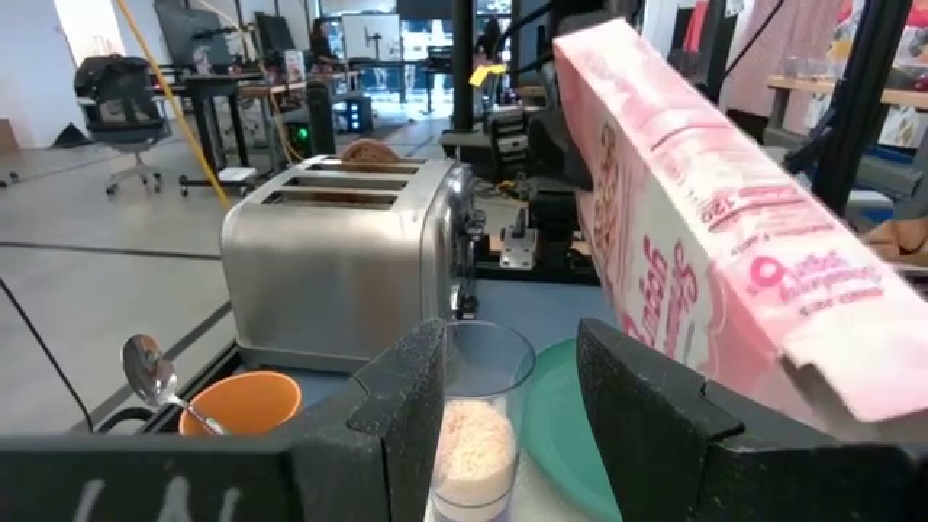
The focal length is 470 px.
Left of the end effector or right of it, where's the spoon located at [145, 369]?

For the spoon located at [145, 369], it's left.

